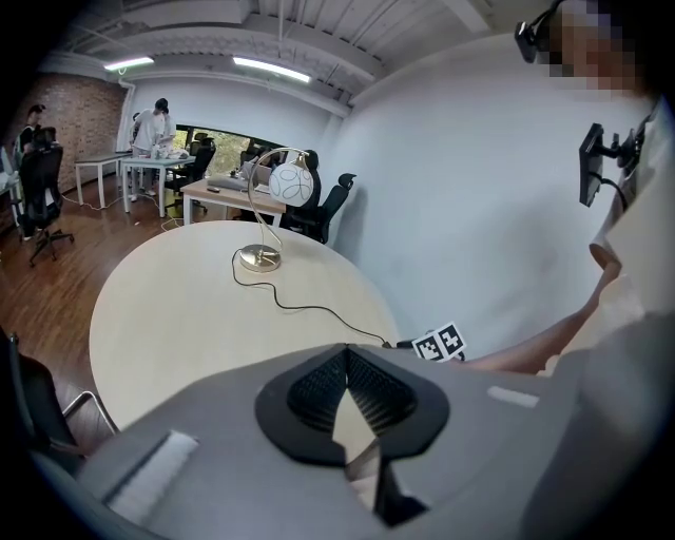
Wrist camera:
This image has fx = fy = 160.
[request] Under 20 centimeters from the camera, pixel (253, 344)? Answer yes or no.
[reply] no
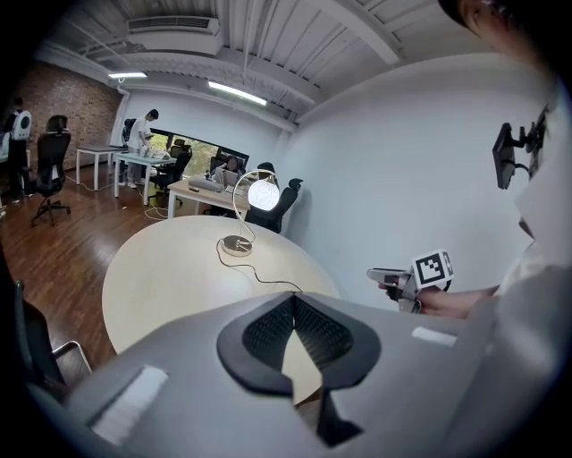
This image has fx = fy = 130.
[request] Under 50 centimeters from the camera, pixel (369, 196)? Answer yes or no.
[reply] no
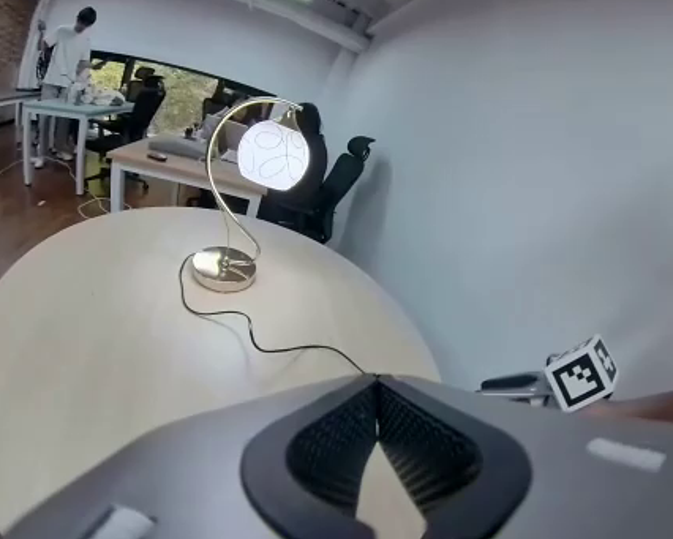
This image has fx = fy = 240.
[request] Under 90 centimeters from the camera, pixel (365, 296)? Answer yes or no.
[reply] yes
